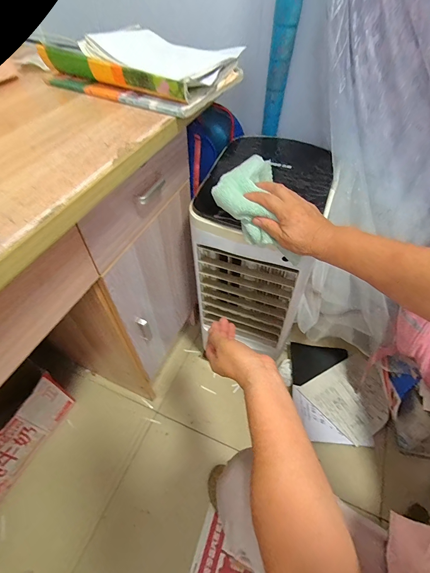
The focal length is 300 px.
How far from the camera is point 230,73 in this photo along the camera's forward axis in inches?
18.34

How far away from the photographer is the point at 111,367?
2.555 ft

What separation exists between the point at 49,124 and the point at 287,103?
1.535ft

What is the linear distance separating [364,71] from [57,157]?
0.490 m

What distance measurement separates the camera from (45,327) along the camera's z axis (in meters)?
0.359

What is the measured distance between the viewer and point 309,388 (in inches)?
33.43

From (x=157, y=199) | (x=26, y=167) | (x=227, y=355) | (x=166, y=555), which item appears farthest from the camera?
(x=166, y=555)

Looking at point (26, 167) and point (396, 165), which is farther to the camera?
point (396, 165)

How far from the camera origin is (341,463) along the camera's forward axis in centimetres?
75.5

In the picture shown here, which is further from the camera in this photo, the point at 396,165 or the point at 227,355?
the point at 396,165

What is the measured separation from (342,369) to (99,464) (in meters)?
0.729

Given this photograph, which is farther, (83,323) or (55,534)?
(55,534)

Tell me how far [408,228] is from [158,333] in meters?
0.594

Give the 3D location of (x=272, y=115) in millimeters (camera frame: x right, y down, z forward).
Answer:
(125, -376, 647)

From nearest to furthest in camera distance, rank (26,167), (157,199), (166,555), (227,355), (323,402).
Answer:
(26,167) < (227,355) < (157,199) < (166,555) < (323,402)

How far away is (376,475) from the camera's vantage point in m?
0.743

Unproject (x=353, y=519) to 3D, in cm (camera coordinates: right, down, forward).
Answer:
(17.2, 29.0, 36.9)

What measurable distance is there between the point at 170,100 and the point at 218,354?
1.159 ft

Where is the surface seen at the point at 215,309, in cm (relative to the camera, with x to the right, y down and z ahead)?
(0.0, 5.8, 73.5)

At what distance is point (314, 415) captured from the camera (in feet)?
2.670

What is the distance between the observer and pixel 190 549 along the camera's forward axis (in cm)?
66.9

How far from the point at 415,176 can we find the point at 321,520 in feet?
1.885

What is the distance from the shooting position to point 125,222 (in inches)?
17.12
